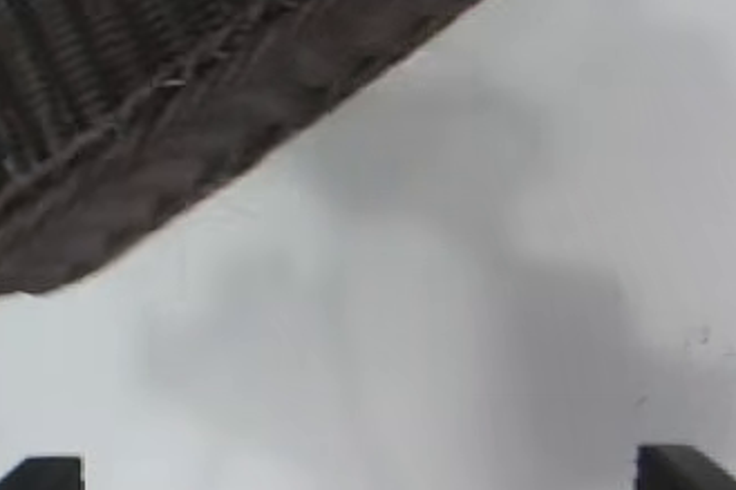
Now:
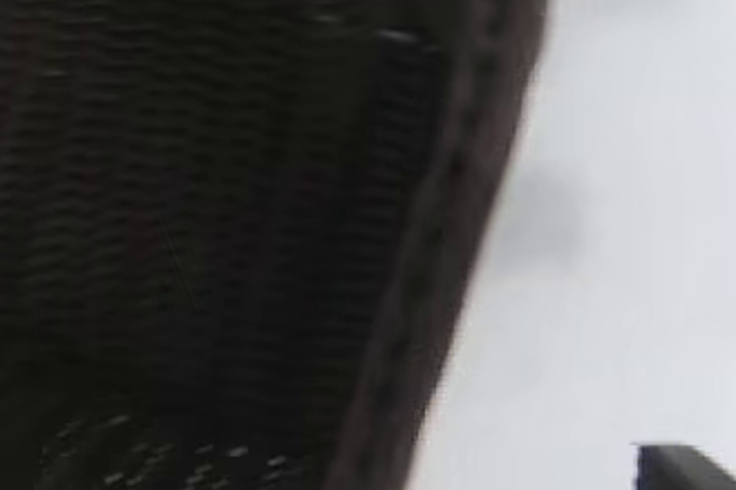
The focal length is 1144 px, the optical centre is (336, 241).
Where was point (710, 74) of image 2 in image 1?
out of view
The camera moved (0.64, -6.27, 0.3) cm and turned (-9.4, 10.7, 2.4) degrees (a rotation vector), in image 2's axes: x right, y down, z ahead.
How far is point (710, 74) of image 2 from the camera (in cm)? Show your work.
In image 1: out of view, so can't triangulate
Estimated depth: about 32.5 cm
